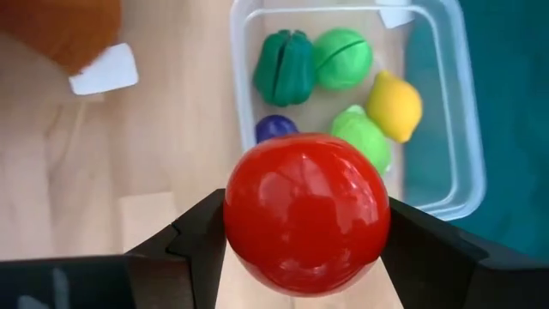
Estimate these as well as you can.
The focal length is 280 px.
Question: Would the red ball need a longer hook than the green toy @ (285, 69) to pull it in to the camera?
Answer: no

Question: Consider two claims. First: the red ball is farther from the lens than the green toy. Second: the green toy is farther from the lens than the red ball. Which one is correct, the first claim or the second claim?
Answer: the second claim

